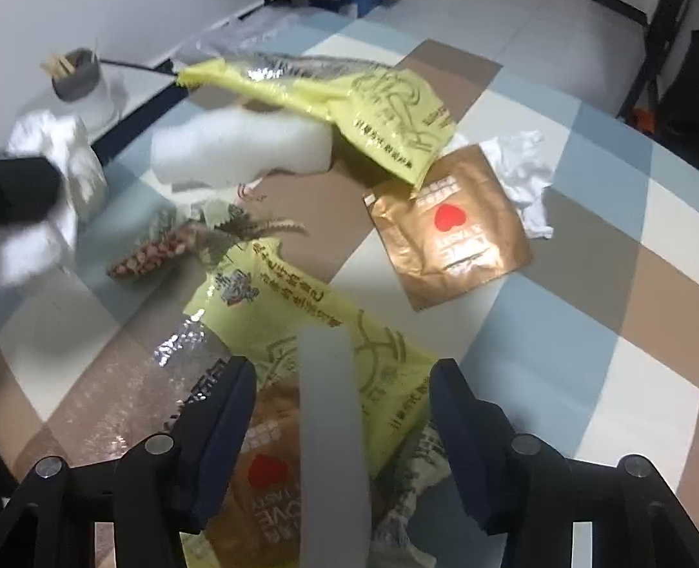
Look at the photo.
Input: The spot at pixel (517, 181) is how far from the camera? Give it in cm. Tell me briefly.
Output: Somewhere near 16.9 cm.
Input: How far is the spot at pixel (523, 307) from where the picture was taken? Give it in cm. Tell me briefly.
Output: The depth is 16.0 cm.
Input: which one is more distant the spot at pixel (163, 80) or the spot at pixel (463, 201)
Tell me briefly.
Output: My answer is the spot at pixel (163, 80).
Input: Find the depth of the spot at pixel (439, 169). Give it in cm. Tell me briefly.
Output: The depth is 17.2 cm.
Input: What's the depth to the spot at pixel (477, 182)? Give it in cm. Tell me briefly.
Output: It's about 16.9 cm away.
